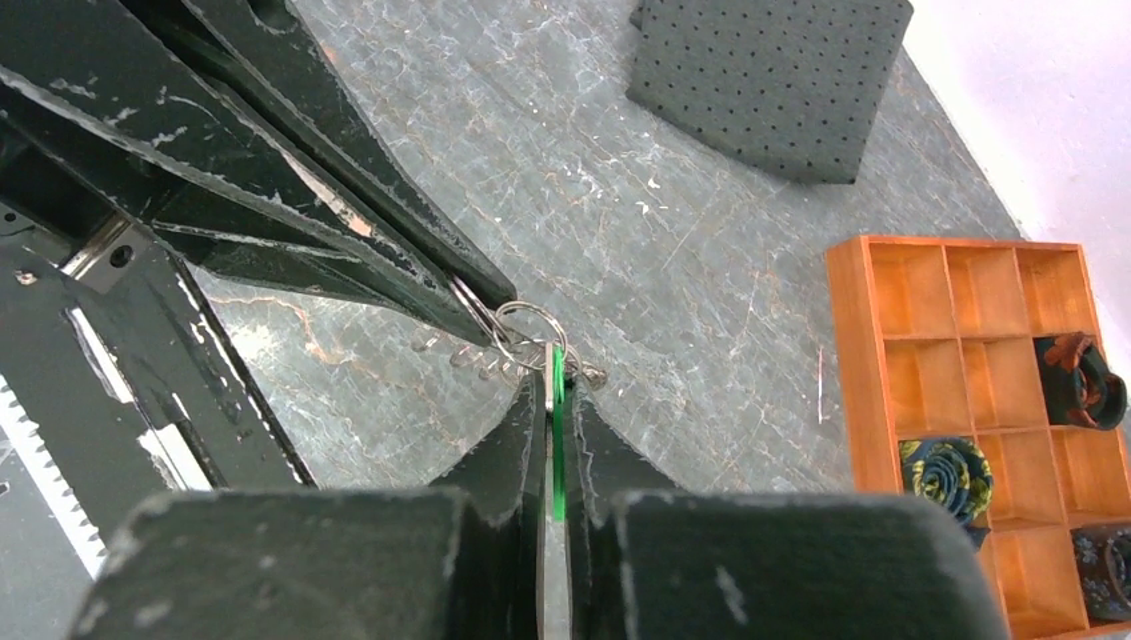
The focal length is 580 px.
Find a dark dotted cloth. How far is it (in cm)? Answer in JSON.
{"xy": [759, 72], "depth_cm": 52.0}
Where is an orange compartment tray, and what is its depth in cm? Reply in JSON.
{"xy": [944, 303], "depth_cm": 51.1}
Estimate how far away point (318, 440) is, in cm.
40.0
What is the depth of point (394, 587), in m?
0.03
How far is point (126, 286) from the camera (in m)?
0.38
